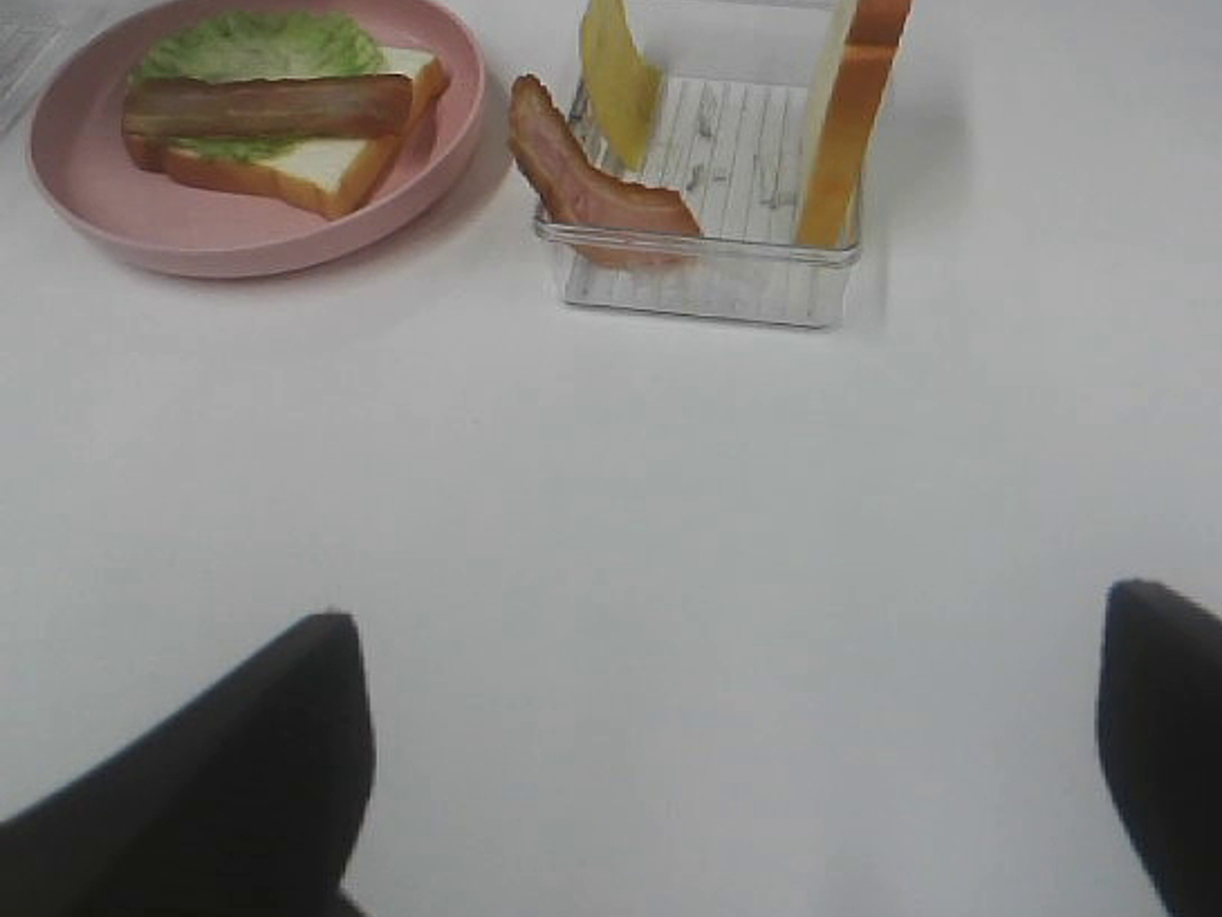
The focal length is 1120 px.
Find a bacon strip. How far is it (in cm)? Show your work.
Position in the image: (366, 108)
Endpoints: (124, 106), (409, 106)
Size in pixels = 409 - 124 = 285 px
Actual size: about 12.6 cm
Depth = focal length * actual size / size in pixels = 1120 * 12.6 / 285 = 49.5 cm
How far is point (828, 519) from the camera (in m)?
0.415
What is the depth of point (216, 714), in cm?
9.4
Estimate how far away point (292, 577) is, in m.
0.397
